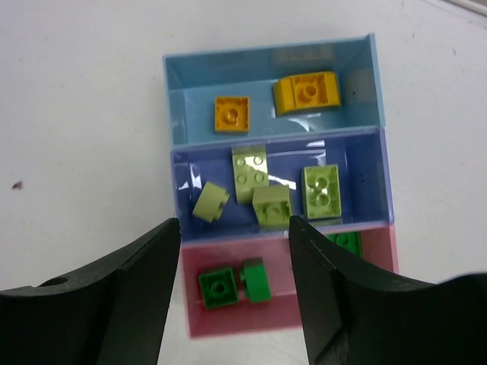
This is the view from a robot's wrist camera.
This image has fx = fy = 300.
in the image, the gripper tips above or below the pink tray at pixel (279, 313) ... Above.
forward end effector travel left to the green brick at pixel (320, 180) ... 4.0 inches.
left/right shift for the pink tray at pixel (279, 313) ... 1.4 inches right.
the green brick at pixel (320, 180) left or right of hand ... Right.
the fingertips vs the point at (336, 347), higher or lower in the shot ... Higher.
